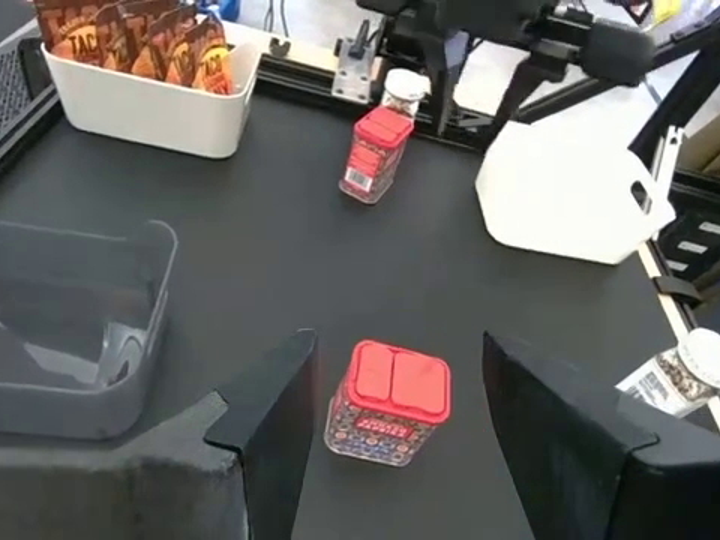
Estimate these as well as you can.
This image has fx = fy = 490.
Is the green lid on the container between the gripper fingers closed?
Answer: The lid is red, not green, and it looks closed.
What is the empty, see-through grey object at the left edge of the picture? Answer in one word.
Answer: Bin
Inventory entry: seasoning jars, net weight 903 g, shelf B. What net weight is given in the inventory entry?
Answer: 903 g
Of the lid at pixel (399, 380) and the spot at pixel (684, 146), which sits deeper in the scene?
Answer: spot at pixel (684, 146)
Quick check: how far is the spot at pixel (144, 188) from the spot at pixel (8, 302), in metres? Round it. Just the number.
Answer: 0.17
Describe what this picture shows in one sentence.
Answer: A robot gripper's two dark fingers are positioned around a clear container with a red lid on a dark work surface, with bins, more containers and some orange and brown packets around it.
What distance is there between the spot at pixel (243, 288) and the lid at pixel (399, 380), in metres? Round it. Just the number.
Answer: 0.18
